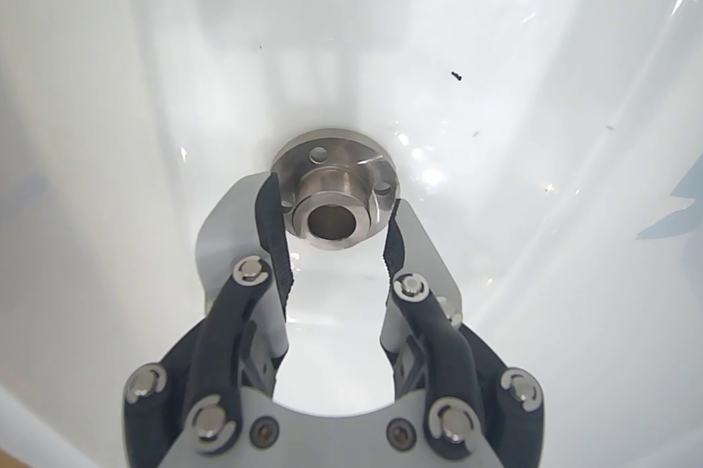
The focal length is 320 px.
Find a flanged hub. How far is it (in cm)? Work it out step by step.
Pixel: (331, 184)
Opposite edges: (323, 129), (352, 246)
Size in pixels = √((352 − 323)² + (246 − 129)²) = 121 px
Physical size ≈ 4.9 cm
Distance = focal length × physical size / size in pixels = 320 × 4.9 / 121 = 13.0 cm
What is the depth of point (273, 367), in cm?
9.1
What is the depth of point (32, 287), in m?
0.135
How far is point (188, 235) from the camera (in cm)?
16.1
